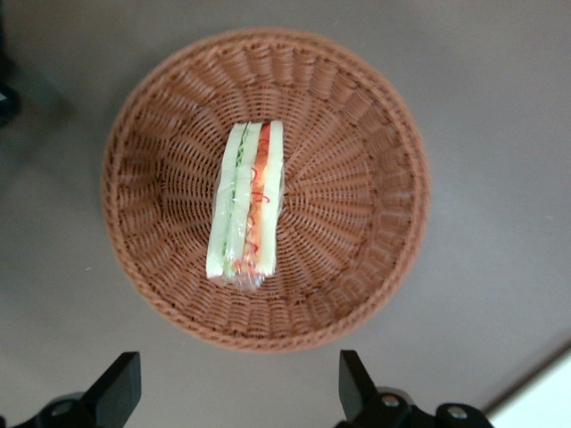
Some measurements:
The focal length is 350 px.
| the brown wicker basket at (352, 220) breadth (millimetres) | 290 |
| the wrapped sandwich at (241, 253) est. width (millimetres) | 51 |
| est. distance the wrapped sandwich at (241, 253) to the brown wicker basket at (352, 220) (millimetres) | 148 |
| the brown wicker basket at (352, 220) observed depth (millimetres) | 355 |
